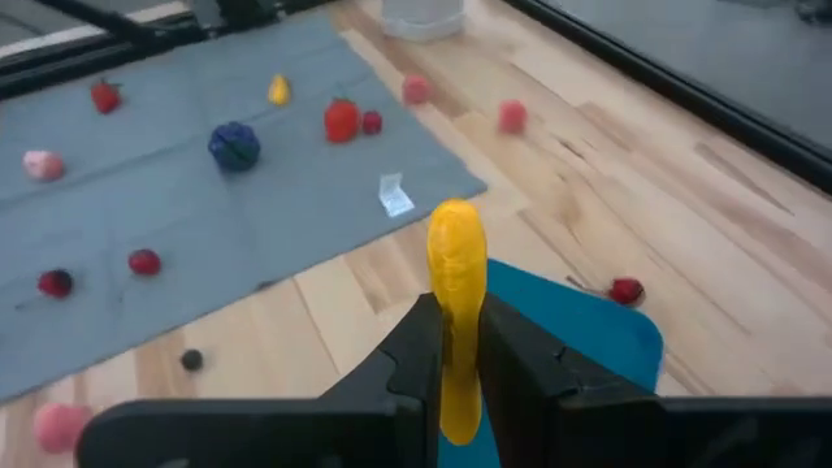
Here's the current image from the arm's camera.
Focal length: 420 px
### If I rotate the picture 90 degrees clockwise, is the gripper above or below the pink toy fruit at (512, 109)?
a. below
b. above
b.

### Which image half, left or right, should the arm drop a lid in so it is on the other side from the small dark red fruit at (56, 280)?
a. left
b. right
b.

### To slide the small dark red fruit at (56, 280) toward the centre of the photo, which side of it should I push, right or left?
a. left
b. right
a.

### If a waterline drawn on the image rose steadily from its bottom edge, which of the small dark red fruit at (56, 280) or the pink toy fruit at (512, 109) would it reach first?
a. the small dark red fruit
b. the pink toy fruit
a.

